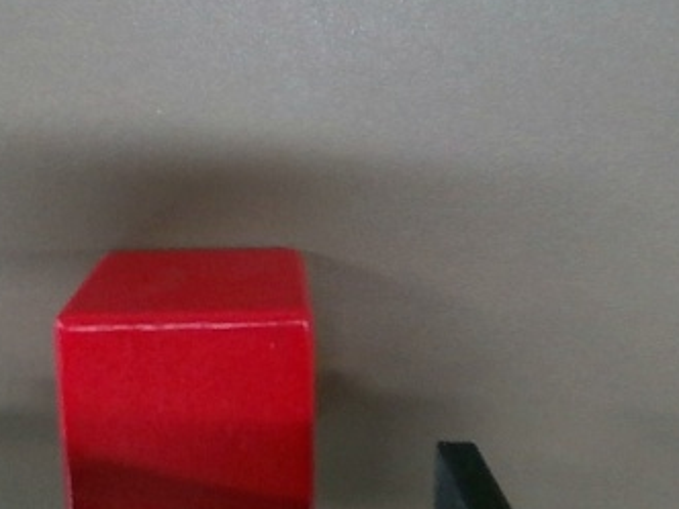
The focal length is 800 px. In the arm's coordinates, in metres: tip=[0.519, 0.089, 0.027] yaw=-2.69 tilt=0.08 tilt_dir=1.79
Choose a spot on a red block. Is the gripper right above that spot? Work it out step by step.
Red block: pixel (187, 371)
Where the gripper would land: (204, 459)
Error right in the picture ≈ -0.001 m
Error up in the picture ≈ 0.027 m
Picture right, in the arm's axes = (cos(yaw), sin(yaw)) = (cos(-2.69), sin(-2.69)) = (-0.900, -0.436)
Picture up, in the arm's axes = (-sin(yaw), cos(yaw)) = (0.436, -0.900)
Move = error right × picture right + error up × picture up = -0.001 × (-0.900, -0.436) + 0.027 × (0.436, -0.900) = (0.013, -0.024) m
New position = tip + move = (0.519, 0.089) + (0.013, -0.024) = (0.532, 0.065) m
Length of the move = √(0.013² + (-0.024)²) = 0.027 m
Lined up (within 0.02 m)? 0.027 ≥ 0.02, so no
